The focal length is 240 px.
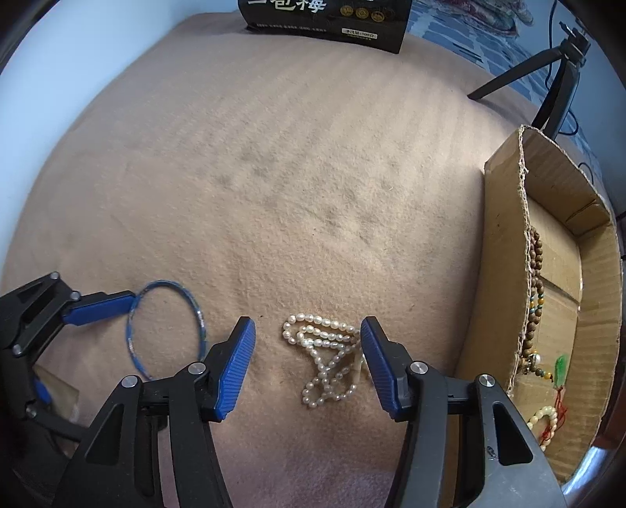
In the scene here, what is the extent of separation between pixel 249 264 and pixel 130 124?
239 millimetres

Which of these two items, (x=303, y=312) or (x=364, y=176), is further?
(x=364, y=176)

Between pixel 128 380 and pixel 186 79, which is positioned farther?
pixel 186 79

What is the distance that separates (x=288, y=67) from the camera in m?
0.201

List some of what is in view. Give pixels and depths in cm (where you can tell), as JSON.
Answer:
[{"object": "blue ring", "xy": [166, 328]}, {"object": "pearl string", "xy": [322, 358]}, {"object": "cardboard box", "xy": [504, 250], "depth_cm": 10.0}]

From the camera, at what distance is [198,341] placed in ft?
0.424

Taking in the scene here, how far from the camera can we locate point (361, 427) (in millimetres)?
113

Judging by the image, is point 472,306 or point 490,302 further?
point 472,306

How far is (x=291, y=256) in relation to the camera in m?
0.142

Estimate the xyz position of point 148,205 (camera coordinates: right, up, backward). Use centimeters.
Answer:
(-12.6, 4.3, -15.7)

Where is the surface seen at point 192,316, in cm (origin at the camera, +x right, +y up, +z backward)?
(-7.1, -3.5, -13.3)

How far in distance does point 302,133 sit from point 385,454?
9.17 inches

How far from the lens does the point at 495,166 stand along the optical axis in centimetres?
13.0

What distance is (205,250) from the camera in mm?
145

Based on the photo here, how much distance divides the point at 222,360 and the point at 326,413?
7.3 cm

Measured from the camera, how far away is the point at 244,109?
0.593ft

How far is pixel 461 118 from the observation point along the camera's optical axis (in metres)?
0.179

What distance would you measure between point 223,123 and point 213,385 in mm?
198
